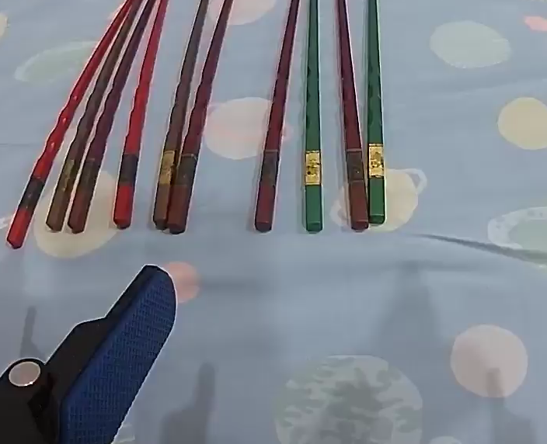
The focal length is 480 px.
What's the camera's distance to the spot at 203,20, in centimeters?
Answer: 29.2 cm
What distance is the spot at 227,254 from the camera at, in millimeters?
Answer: 205 mm
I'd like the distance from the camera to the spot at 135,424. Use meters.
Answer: 0.171 m
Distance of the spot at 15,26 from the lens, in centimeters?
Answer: 33.0 cm
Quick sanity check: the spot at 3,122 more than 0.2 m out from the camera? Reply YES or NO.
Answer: YES
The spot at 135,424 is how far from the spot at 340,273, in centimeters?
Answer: 10.4 cm
